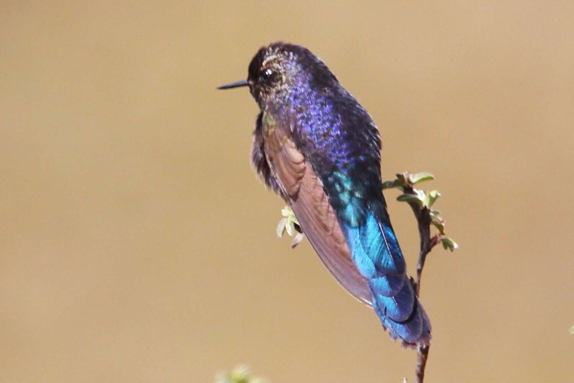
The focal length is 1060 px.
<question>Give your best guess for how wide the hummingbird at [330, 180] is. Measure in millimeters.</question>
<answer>33 millimeters</answer>
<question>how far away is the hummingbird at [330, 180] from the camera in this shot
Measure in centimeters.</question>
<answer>33.5 centimeters</answer>
